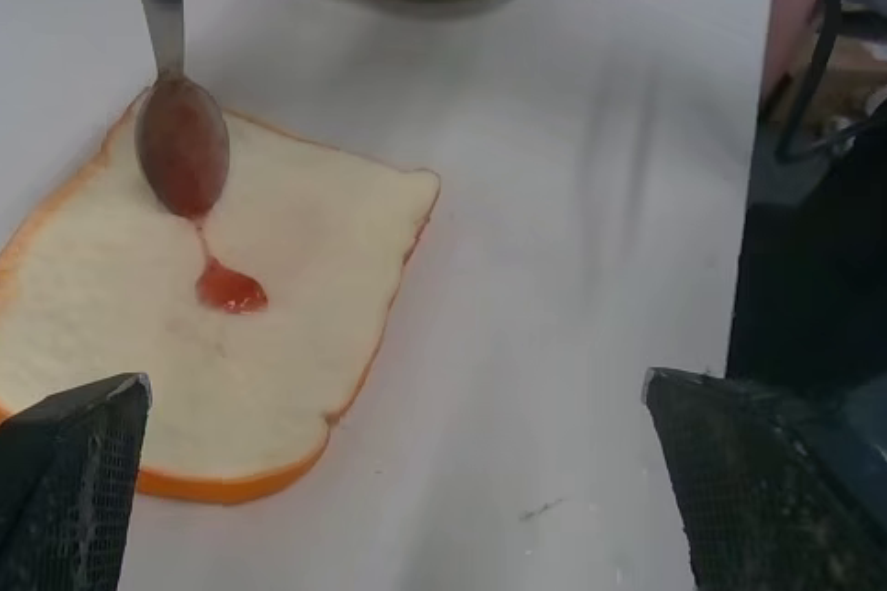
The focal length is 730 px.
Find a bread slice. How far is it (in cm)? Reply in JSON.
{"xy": [213, 318], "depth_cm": 22.0}
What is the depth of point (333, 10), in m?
0.375
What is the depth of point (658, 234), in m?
0.299
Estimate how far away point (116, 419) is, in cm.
8.5
